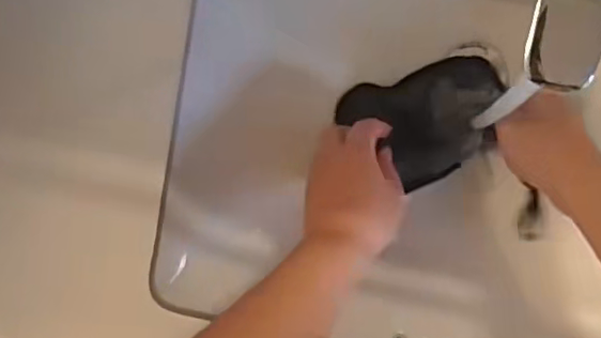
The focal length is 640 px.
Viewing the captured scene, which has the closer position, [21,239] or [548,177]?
[548,177]

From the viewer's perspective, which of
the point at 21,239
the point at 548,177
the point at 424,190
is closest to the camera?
the point at 548,177

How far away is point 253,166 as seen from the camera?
0.54 m

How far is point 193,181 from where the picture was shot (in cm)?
50.7

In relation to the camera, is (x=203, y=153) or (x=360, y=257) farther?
(x=203, y=153)

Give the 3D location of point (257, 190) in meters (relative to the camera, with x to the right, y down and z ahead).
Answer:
(-0.037, 0.018, 0.546)

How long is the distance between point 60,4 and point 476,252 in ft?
1.30

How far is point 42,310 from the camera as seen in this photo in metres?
0.51

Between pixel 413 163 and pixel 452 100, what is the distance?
6.7cm

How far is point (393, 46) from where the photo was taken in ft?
1.89

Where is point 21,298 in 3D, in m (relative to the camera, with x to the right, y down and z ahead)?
(-0.216, 0.101, 0.506)

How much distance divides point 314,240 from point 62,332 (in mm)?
224

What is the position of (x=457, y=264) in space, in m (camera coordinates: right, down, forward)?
(0.139, 0.084, 0.562)

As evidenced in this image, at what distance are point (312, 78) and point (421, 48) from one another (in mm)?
109

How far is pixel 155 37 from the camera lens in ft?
1.58

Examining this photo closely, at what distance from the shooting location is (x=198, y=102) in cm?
50.3

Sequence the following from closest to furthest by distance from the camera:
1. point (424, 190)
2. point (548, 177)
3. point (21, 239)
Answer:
point (548, 177) < point (21, 239) < point (424, 190)

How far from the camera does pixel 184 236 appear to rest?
19.90 inches

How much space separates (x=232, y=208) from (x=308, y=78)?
0.428 ft

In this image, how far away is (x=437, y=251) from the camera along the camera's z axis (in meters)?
0.56

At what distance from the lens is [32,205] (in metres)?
0.50

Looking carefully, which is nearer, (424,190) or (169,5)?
(169,5)

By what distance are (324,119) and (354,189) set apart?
109mm
